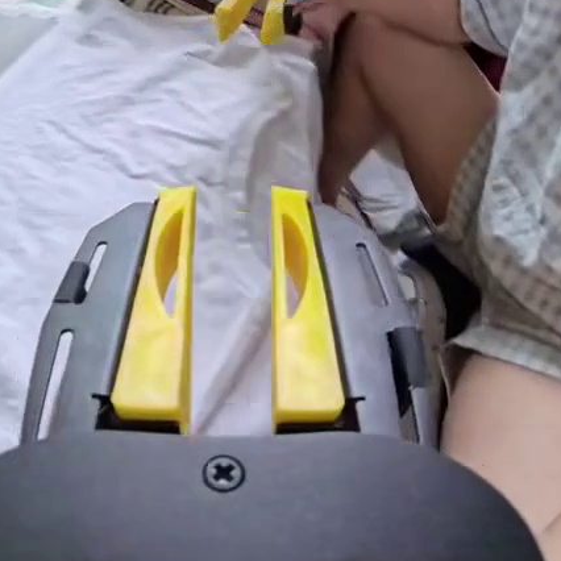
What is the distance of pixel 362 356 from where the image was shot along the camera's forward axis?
78 millimetres

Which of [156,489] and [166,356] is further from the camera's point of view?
[166,356]

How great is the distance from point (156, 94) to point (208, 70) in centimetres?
8.3

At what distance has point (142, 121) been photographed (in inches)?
12.59

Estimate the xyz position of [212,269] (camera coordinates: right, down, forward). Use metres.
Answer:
(-0.049, -0.007, 0.267)

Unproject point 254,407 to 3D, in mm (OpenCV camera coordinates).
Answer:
(-15, 82, 235)

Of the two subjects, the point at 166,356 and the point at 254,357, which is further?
the point at 254,357

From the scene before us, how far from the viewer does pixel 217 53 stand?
412 millimetres

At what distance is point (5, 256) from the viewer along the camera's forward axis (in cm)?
22.9

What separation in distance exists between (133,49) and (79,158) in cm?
21.0

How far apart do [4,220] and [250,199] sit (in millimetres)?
208

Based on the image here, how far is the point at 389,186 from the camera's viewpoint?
109.6 centimetres

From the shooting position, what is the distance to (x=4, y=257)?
9.00 inches

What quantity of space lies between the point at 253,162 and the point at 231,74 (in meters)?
0.15

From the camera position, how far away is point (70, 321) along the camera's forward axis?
0.244 ft

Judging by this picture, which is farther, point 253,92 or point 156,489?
point 253,92

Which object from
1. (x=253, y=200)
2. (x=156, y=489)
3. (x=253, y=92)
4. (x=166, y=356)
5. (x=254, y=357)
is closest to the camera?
(x=156, y=489)

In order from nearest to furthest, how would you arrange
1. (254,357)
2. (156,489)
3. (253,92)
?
1. (156,489)
2. (254,357)
3. (253,92)

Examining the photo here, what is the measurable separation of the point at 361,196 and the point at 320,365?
1039 millimetres

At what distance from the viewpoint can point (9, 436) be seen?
18.1 cm

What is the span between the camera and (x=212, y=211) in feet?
0.95

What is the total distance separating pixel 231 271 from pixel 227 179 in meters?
0.09

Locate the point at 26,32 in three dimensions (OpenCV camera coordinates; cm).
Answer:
(-36.5, -33.8, 36.2)
